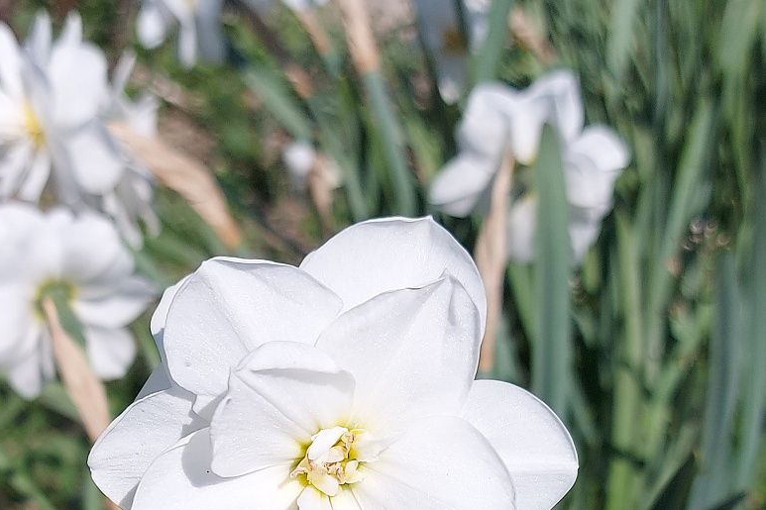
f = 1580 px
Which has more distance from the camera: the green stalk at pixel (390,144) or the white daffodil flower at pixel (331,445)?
The green stalk.
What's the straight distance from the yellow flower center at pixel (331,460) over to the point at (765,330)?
Roughly 0.212 metres.
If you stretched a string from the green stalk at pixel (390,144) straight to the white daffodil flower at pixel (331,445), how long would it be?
Roughly 0.230 metres.
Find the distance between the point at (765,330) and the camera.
Roughly 0.406 metres.
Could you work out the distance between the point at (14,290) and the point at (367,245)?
Roughly 0.168 metres.
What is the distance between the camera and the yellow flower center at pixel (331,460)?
Roughly 0.230 metres.
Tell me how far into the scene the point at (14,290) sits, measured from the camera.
Roughly 0.382 metres.
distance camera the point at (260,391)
Roughly 0.219 metres.
